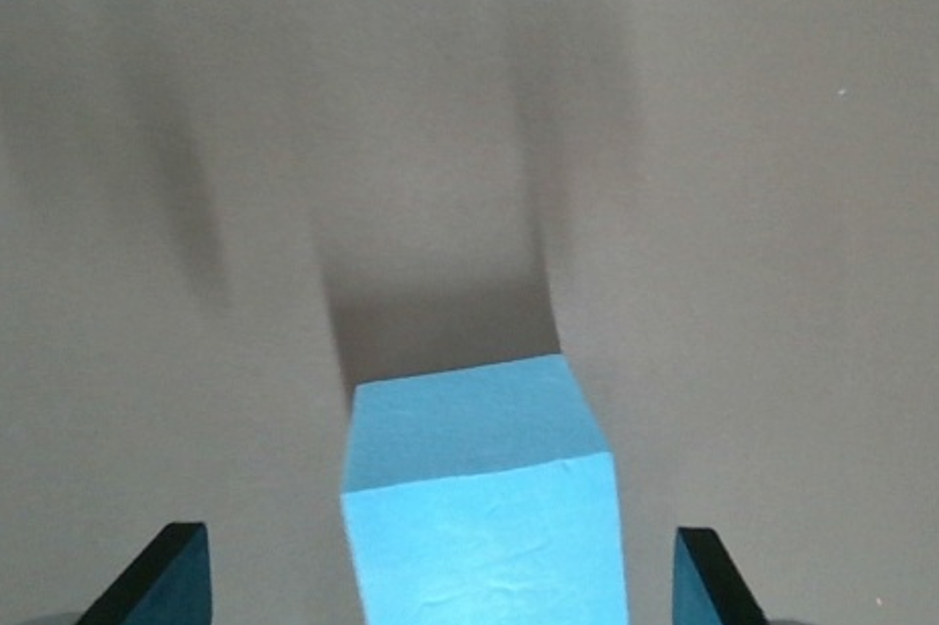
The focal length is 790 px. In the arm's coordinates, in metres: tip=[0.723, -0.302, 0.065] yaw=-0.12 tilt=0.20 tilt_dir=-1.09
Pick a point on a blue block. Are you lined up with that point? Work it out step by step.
Blue block: pixel (481, 518)
Going straight down, the gripper lands at: (439, 544)
Error right in the picture ≈ 0.009 m
Error up in the picture ≈ 0.006 m
Picture right, in the arm's axes = (cos(yaw), sin(yaw)) = (cos(-0.12), sin(-0.12)) = (0.993, -0.120)
Picture up, in the arm's axes = (-sin(yaw), cos(yaw)) = (0.120, 0.993)
Move = error right * picture right + error up * picture up = 0.009 * (0.993, -0.120) + 0.006 * (0.120, 0.993) = (0.010, 0.005) m
New position = tip + move = (0.723, -0.302) + (0.010, 0.005) = (0.733, -0.297) m
Distance to move = sqrt(0.010^2 + 0.005^2) = 0.011 m
Lined up (within 0.02 m)? 0.011 < 0.02, so yes
